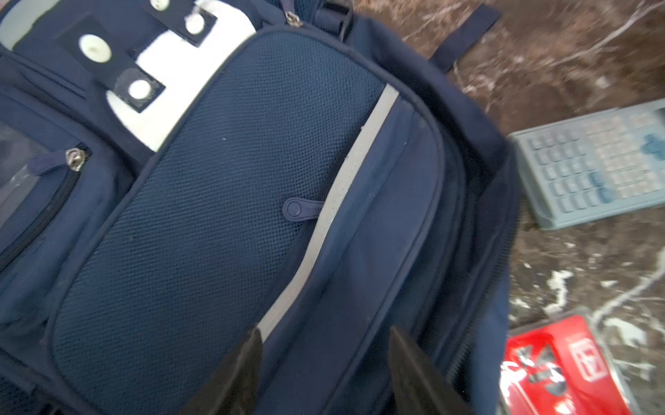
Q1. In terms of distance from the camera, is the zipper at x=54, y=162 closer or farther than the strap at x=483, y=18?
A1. closer

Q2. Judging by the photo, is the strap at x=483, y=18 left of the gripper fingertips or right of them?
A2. right

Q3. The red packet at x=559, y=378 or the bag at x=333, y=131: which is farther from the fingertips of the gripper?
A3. the red packet

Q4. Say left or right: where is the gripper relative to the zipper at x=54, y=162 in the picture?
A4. right

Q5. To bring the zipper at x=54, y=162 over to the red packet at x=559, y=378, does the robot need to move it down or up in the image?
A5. down

